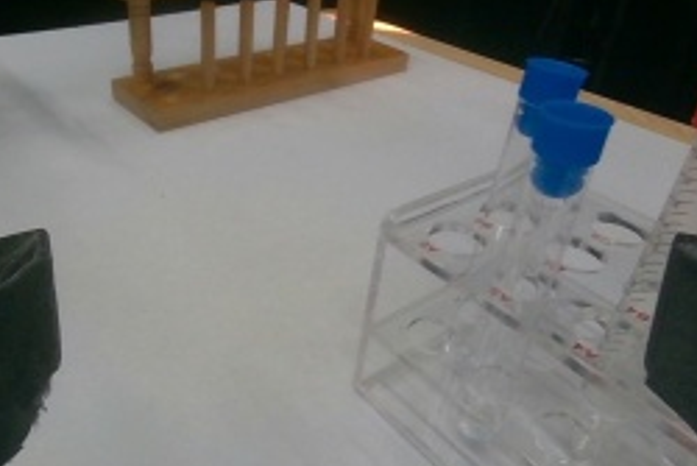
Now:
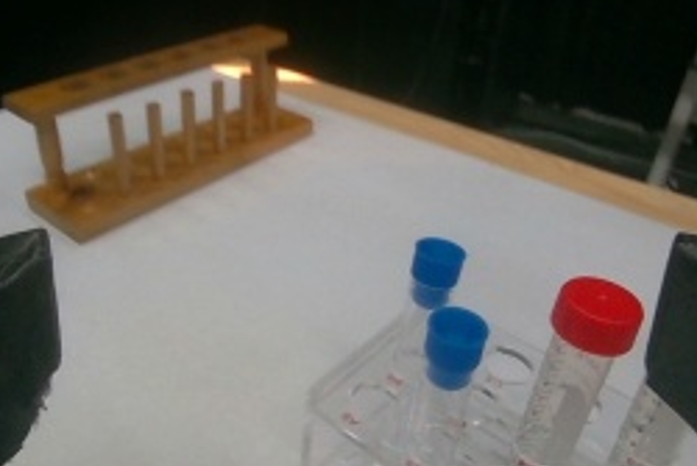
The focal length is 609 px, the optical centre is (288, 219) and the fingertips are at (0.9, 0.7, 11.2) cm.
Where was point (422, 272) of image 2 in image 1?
[531, 87]
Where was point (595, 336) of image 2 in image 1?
out of view
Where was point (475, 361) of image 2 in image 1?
[594, 153]
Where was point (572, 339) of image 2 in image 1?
out of view
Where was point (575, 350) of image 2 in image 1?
out of view
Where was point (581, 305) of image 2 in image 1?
out of view
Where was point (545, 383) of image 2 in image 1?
[687, 182]
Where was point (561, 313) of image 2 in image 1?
out of view
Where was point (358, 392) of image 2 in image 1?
[439, 231]
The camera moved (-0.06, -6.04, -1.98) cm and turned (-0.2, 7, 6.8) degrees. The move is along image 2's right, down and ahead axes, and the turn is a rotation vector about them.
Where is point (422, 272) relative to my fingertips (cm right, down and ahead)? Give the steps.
Same point in image 1: (531, 87)
Lens distortion: small
With the camera's turn undone = (531, 87) rotated by (0.2, -7, -6.8) degrees = (432, 67)
Shift in y = 67 - 272 = -205 px
Pixels from centre = 67 - 219 = -152 px
Depth = (focal length * move down - pixels from centre * move ahead) / shift = (609 * (-6.04) - (-152) * (-1.98)) / (-205) = (-3678.36 - 300.96) / (-205) = -3979.32 / (-205) = 19.4 cm
Right of the camera = (x - centre x) * depth / focal length = (422 - 288) * 19.4 / 609 = 4.3 cm
Down from the camera = (y - centre y) * depth / focal length = (272 - 219) * 19.4 / 609 = 1.7 cm
From the fingertips = (right, down, depth) - fingertips = (4.3, 1.7, 19.4) - (0.9, 0.7, 11.2) = (3.4, 1.0, 8.2) cm
Would the fingertips close on that exact spot? no
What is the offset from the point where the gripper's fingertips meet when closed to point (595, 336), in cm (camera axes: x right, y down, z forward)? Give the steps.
Same point in image 1: out of view, so can't triangulate
Estimated depth ~ 15.4 cm
Right of the camera = (x - centre x) * depth / focal length = (595 - 288) * 15.4 / 609 = 7.8 cm
Down from the camera = (y - centre y) * depth / focal length = (336 - 219) * 15.4 / 609 = 3.0 cm
From the fingertips = (right, down, depth) - fingertips = (7.8, 3.0, 15.4) - (0.9, 0.7, 11.2) = (6.9, 2.3, 4.2) cm
Would the fingertips close on that exact spot? no
